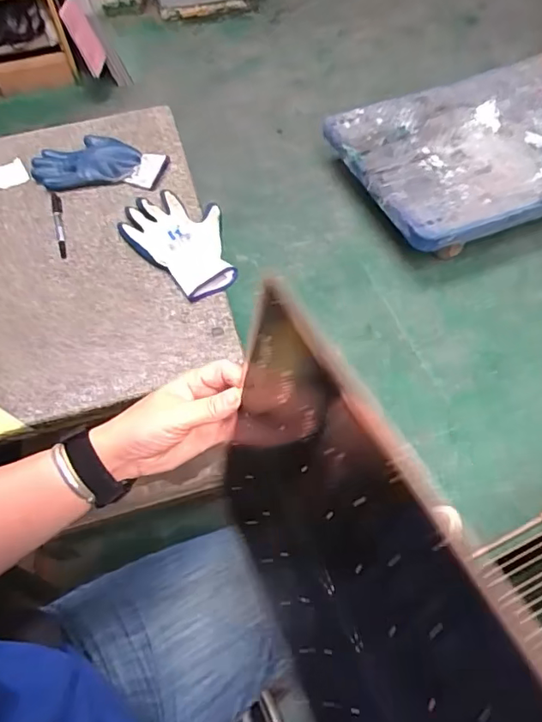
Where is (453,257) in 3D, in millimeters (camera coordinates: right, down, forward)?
(489, -278, 1421)

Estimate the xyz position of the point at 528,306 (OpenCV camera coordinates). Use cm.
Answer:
(65.3, -13.8, 134.0)

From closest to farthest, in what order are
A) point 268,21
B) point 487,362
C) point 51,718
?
point 51,718, point 487,362, point 268,21

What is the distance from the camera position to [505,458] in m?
1.12

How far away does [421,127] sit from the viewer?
5.029ft

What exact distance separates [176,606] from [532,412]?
93.7 centimetres

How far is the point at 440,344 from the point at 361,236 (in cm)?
41.0

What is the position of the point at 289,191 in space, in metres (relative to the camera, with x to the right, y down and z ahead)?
(0.060, -0.548, 1.711)

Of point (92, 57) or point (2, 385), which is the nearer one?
point (2, 385)

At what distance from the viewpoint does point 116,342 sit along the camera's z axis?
2.249 ft

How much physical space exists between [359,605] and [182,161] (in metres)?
0.78

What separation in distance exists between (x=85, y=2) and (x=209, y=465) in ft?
6.61

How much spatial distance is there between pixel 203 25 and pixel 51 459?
7.471ft

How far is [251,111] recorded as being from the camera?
6.000ft

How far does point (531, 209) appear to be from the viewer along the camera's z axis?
4.296ft

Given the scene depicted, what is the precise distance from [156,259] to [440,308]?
85.4 centimetres

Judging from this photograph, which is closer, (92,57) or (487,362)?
(487,362)

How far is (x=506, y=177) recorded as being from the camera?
140.2cm

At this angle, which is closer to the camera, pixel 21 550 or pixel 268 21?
pixel 21 550

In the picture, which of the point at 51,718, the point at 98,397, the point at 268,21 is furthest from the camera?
the point at 268,21

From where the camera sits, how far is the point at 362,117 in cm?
156.3

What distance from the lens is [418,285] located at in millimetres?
1408

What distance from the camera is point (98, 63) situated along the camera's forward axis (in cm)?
183.0
